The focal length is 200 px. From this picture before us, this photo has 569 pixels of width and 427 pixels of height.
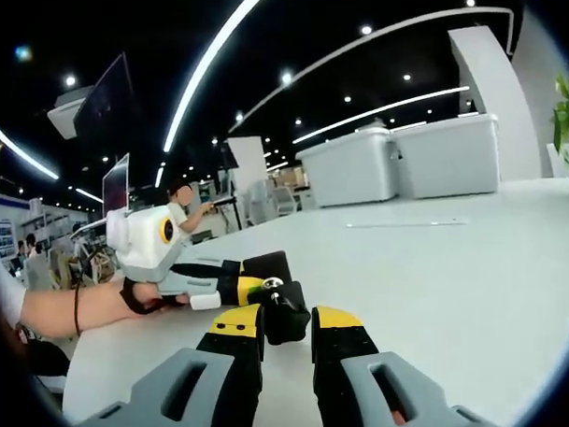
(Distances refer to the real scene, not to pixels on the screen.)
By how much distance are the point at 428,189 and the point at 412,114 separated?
5.361m

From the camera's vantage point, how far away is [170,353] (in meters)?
0.124

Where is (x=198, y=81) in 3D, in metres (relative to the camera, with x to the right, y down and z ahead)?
(-1.196, -1.797, 2.071)

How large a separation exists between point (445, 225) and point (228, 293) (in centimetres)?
36.6

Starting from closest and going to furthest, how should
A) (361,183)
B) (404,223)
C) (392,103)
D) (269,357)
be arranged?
(269,357) → (404,223) → (361,183) → (392,103)

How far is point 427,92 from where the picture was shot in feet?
10.882

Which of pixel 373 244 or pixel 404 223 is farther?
pixel 404 223

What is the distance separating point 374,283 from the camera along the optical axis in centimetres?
19.0

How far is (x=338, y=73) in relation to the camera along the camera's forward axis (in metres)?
3.046

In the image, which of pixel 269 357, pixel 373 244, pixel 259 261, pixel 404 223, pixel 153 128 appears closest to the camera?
pixel 269 357

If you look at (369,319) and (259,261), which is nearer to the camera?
(369,319)

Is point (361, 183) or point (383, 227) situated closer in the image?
point (383, 227)

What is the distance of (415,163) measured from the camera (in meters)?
0.537

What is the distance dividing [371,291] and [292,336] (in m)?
0.109

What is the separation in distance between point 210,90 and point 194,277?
12.289 feet

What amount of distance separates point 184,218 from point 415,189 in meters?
1.610

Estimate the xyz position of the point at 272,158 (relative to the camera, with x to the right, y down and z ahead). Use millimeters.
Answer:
(-328, -1471, 5124)

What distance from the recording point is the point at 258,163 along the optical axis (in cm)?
479.0

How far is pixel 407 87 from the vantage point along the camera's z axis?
3297 mm

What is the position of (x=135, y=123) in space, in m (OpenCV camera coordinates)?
(-2.854, -1.692, 2.673)

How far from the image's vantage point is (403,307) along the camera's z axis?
134 mm

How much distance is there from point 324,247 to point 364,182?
460 mm

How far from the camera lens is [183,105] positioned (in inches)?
99.29
